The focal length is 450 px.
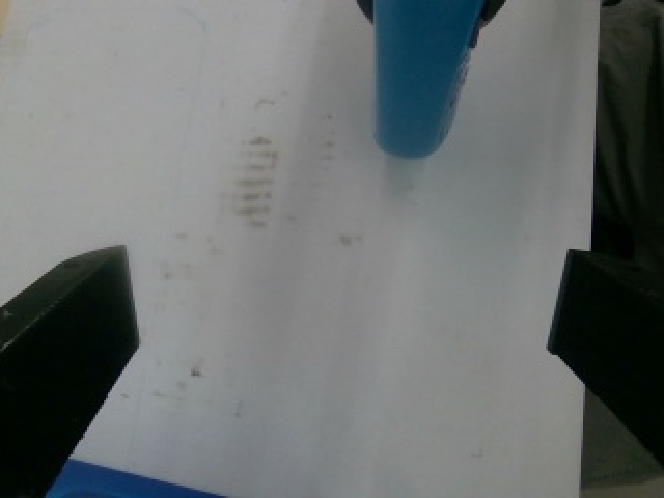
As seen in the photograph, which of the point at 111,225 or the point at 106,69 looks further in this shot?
the point at 106,69

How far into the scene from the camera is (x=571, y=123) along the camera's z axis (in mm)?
328

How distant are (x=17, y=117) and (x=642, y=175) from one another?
1.897 feet

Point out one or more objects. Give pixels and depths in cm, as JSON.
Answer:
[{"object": "bottle", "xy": [422, 71], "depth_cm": 20.5}]

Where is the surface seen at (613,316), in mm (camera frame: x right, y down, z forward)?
(47, 11, 79)

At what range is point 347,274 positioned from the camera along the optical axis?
0.321 meters

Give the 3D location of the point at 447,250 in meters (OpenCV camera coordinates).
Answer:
(0.079, 0.001, 0.318)

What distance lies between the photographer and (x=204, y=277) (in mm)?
330

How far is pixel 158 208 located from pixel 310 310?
0.144 m

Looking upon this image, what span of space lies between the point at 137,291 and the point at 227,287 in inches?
2.80

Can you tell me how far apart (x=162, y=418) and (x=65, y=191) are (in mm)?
200

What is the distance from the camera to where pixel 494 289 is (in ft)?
1.019

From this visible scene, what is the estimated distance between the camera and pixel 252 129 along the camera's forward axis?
349 millimetres

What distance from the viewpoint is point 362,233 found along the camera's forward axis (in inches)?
12.82

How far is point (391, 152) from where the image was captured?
11.36 inches

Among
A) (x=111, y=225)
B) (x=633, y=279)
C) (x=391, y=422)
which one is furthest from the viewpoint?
(x=111, y=225)

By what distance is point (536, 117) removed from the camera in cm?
33.1

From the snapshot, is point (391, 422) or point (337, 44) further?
point (337, 44)
